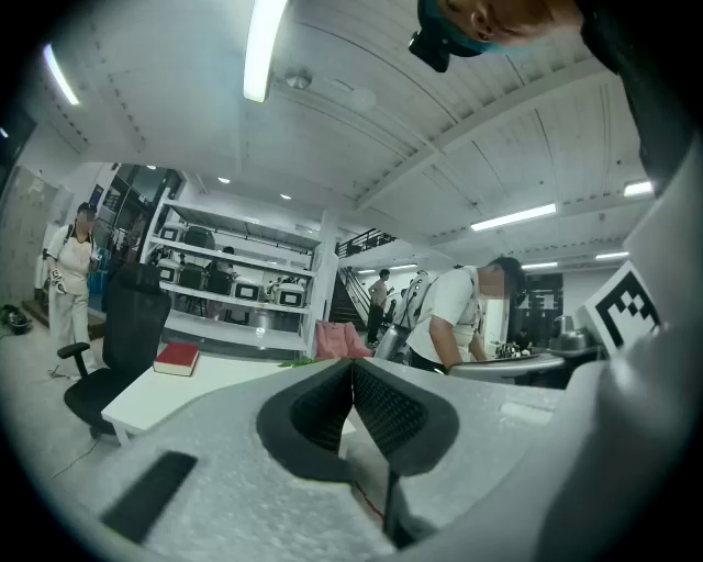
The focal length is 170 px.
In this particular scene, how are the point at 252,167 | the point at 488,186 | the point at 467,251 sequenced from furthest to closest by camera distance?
1. the point at 467,251
2. the point at 252,167
3. the point at 488,186

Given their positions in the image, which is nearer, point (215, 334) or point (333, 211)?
point (215, 334)

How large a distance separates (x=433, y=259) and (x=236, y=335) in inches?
210.33

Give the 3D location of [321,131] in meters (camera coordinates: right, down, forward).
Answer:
(-0.340, -1.648, 1.483)

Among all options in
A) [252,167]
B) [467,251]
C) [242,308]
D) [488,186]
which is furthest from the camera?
[467,251]

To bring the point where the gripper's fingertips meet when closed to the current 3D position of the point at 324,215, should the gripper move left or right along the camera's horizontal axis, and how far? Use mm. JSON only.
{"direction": "left", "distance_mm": 450}

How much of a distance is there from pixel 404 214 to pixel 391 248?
7.669 feet

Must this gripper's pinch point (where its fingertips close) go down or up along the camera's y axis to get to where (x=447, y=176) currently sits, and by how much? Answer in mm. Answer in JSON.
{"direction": "up", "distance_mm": 1409}

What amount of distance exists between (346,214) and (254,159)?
5.710 feet

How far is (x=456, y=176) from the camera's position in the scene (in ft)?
5.803

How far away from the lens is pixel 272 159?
194.8 centimetres

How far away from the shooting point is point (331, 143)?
1658 mm

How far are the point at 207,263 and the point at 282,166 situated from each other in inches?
85.99

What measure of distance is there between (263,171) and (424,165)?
89.54 inches

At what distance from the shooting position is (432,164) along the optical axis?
1.694 metres

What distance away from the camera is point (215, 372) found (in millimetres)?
577

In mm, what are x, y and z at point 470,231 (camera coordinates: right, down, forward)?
(2466, -972, 2941)

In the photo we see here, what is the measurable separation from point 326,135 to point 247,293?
1.956m

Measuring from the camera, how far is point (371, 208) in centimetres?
298.2

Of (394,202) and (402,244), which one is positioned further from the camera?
(402,244)

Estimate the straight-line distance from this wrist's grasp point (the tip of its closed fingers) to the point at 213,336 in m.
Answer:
1.943

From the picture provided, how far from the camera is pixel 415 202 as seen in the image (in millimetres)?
2571

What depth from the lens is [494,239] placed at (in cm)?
306.2

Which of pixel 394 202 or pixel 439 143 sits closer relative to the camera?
pixel 439 143

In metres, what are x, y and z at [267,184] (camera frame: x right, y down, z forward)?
(-1.294, -1.432, 2.196)

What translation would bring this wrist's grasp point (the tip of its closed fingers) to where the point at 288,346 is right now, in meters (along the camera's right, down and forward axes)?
(-0.714, 0.713, 1.596)

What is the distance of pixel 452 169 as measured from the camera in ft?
5.519
